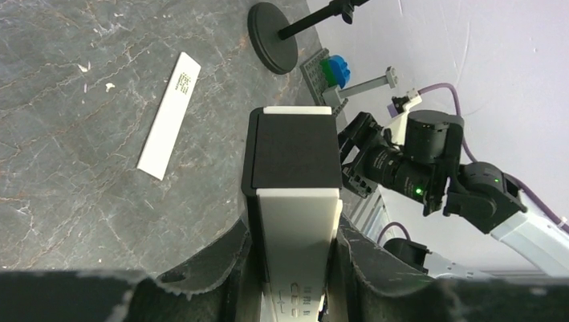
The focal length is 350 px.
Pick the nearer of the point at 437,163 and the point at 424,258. The nearer one is the point at 437,163.
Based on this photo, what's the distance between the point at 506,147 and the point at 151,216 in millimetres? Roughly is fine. I'd say 668 mm.
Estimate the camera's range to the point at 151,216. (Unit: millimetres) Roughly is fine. 336 mm or so.
